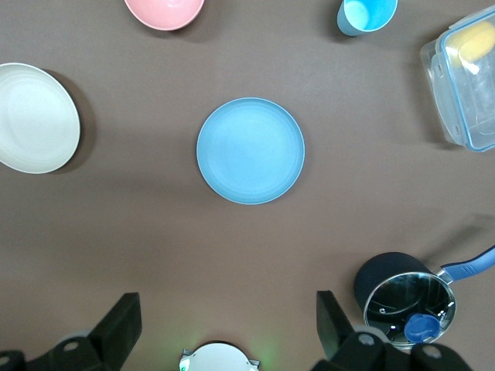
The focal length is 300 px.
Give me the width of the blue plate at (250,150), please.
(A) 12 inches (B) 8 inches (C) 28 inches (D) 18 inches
B
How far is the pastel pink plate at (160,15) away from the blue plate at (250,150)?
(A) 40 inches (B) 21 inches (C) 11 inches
C
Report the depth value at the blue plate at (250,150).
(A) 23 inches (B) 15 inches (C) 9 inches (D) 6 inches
A
